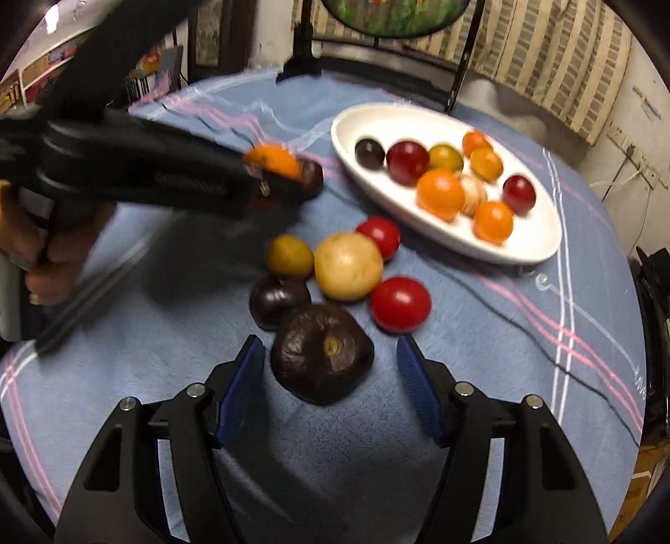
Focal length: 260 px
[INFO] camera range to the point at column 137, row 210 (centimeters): 17.5
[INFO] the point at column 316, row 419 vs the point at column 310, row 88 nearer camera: point at column 316, row 419
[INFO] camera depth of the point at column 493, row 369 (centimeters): 12.6
